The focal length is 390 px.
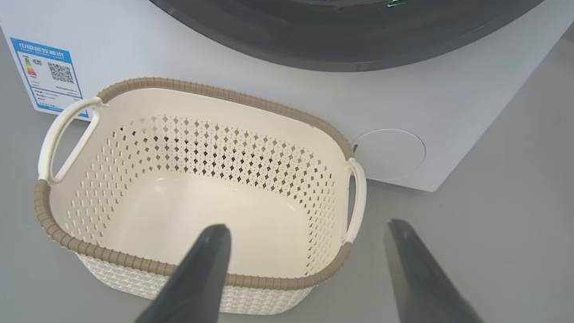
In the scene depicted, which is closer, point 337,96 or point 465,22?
point 465,22

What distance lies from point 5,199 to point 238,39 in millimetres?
332

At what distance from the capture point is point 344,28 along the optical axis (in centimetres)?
34.2

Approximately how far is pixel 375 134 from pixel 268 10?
22.2cm

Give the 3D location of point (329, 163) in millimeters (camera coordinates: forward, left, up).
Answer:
(455, -50, -3)

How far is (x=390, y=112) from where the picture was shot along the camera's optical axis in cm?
46.4

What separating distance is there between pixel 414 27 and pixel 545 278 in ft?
1.431

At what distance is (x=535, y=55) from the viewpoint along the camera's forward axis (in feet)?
1.268

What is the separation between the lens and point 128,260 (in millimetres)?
311

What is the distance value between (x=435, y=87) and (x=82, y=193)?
1.278 feet

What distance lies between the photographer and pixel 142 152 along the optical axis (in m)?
0.492

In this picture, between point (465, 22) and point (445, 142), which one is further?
point (445, 142)

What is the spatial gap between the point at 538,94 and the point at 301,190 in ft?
2.246

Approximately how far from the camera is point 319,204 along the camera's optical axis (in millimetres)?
472

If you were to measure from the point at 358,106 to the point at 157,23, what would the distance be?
23.6 cm

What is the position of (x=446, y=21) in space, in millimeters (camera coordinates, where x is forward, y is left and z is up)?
(319, -135, 118)

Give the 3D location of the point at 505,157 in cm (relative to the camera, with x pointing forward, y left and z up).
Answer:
(68.5, -40.2, 0.6)

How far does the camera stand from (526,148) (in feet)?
2.350

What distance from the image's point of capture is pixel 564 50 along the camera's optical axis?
3.403ft

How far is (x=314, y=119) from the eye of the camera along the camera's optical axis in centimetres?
45.1
